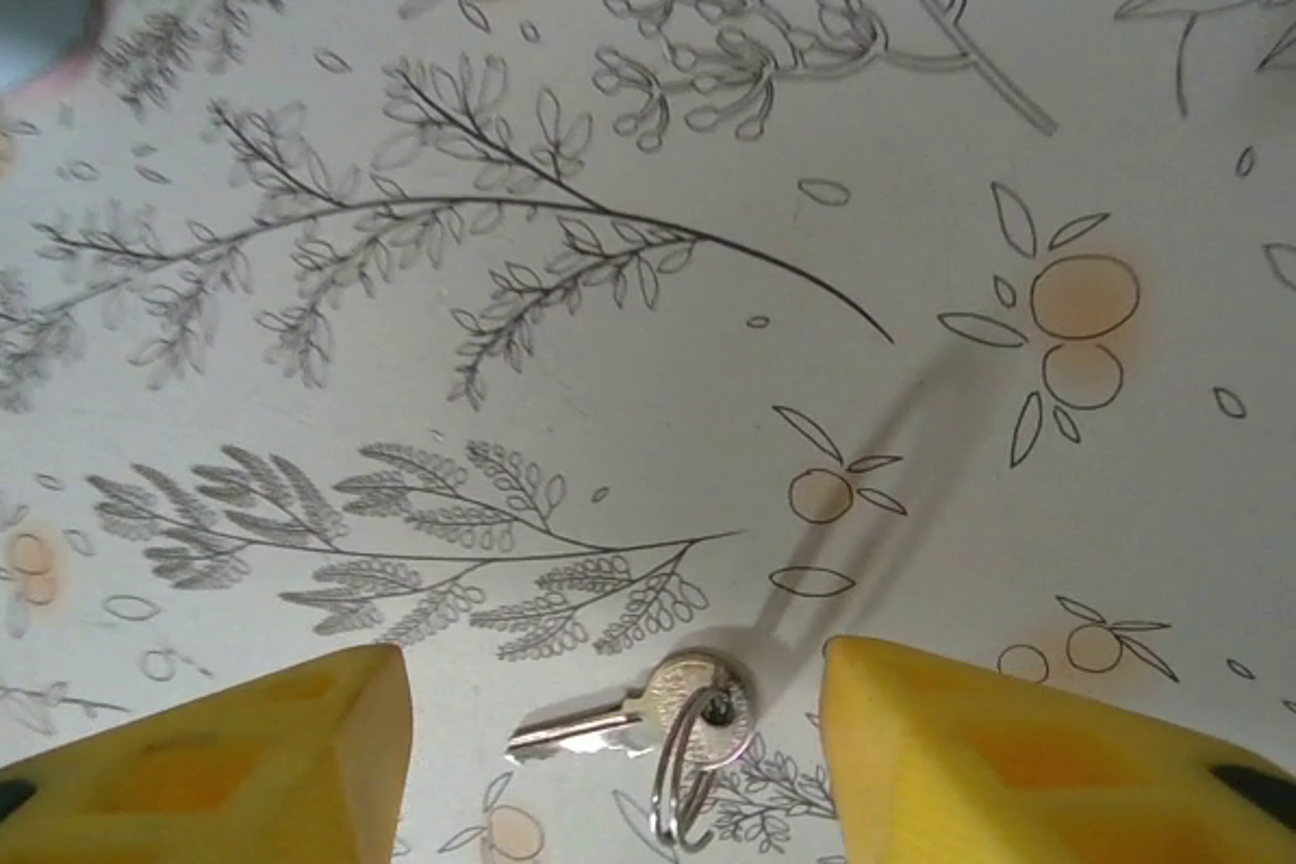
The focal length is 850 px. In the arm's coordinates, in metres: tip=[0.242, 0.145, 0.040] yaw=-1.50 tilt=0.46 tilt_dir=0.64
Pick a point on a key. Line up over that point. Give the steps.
Key: pixel (634, 708)
Spot straight below the gripper: (670, 593)
Offset right in the image ≈ -0.005 m
Offset up in the image ≈ -0.018 m
Image right, in the arm's axes = (cos(yaw), sin(yaw)) = (cos(-1.50), sin(-1.50)) = (0.071, -0.997)
Image up, in the arm's axes = (-sin(yaw), cos(yaw)) = (0.997, 0.071)
Move = offset right × image right + offset up × image up = -0.005 × (0.071, -0.997) + (-0.018) × (0.997, 0.071) = (-0.018, 0.004) m
Target = tip + move = (0.242, 0.145) + (-0.018, 0.004) = (0.224, 0.149) m
Length of the move = √((-0.018)² + 0.004²) = 0.018 m
Lined up before the move (within 0.02 m)? 0.018 < 0.02, so yes
